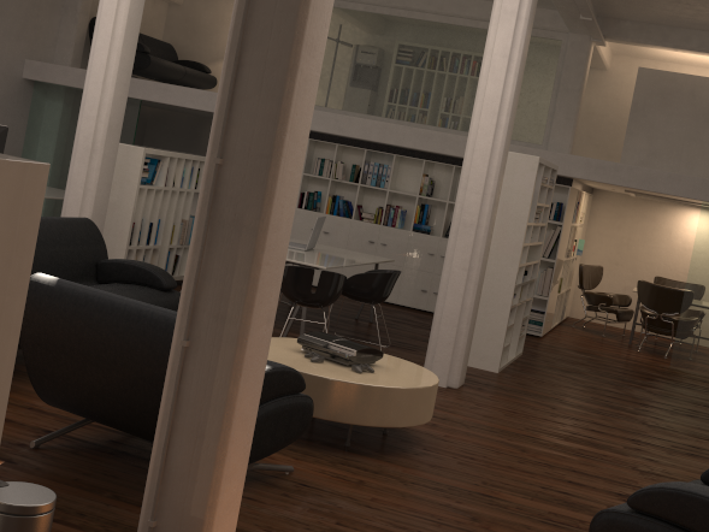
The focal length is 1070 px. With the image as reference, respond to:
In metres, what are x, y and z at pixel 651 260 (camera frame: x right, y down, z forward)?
(5.86, -0.11, 20.90)

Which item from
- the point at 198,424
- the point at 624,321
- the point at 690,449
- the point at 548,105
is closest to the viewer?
the point at 198,424

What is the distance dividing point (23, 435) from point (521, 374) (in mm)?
7471

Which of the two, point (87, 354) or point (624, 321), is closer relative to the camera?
point (87, 354)

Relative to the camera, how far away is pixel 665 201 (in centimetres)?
2004

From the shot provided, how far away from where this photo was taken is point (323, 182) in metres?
18.6

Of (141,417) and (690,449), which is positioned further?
(690,449)

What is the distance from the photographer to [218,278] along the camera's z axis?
5483 millimetres

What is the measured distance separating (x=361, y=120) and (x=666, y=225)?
276 inches

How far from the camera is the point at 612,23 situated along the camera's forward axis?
17.1 meters

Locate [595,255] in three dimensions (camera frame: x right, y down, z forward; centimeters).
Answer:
(481, -21, 2123)

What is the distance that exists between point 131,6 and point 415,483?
749 cm

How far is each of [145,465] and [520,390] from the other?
6128mm

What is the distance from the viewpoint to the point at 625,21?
56.0ft

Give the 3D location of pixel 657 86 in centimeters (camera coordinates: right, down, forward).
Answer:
(505, -299, 1750)

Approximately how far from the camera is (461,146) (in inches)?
671

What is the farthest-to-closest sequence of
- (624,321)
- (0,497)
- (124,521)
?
(624,321) > (124,521) > (0,497)

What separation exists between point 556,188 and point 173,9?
10.8 meters

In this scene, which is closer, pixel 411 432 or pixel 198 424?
pixel 198 424

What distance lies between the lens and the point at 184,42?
2373 cm

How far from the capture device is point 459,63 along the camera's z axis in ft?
59.3

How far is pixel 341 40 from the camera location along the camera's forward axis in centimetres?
1870

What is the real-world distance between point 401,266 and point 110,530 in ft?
40.2
